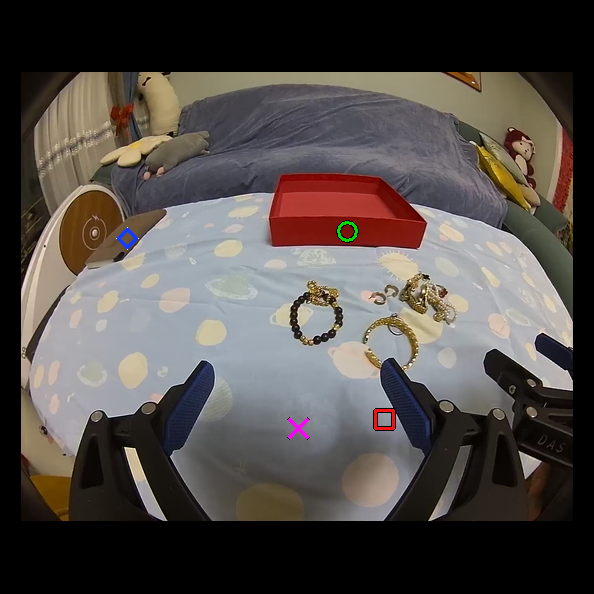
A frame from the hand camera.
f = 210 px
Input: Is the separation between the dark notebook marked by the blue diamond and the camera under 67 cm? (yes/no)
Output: yes
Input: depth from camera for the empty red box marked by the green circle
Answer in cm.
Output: 28.9 cm
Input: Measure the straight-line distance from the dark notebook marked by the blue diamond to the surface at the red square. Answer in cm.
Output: 55.3 cm
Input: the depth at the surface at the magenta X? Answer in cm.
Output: 14.9 cm
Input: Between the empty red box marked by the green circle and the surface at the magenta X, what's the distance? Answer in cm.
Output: 25.6 cm
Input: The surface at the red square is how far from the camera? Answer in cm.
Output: 14.9 cm
